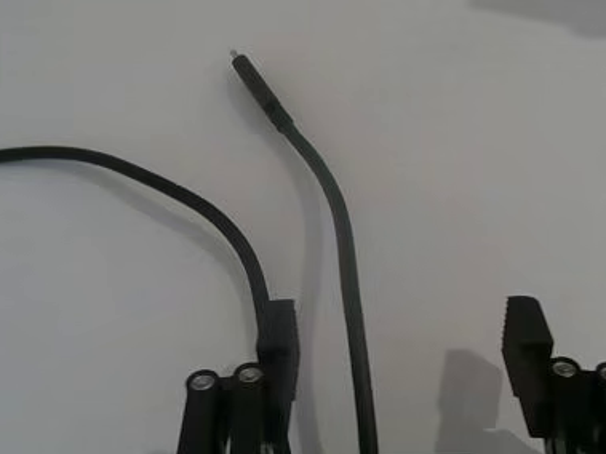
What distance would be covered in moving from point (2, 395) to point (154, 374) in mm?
47

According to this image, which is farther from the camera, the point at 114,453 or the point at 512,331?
the point at 114,453

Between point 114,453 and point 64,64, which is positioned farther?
point 64,64

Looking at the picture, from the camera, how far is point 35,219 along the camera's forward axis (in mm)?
234

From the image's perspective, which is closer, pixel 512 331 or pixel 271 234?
pixel 512 331

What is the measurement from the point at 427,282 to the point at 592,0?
0.440 ft

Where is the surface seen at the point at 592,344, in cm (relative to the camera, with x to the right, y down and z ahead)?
(8.2, 3.3, 16.8)

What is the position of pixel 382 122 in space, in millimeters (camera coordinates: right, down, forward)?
(29, -37, 224)

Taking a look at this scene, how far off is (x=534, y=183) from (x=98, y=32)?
0.19m

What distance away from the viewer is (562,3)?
0.24m

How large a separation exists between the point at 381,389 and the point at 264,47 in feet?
0.48

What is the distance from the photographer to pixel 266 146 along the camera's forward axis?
0.23 meters

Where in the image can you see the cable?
(334, 207)

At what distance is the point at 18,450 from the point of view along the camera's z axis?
188 millimetres

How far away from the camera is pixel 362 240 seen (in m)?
0.20

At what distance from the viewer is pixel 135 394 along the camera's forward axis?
190mm

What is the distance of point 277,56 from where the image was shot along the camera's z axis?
0.828 ft

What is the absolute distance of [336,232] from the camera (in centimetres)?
20.5
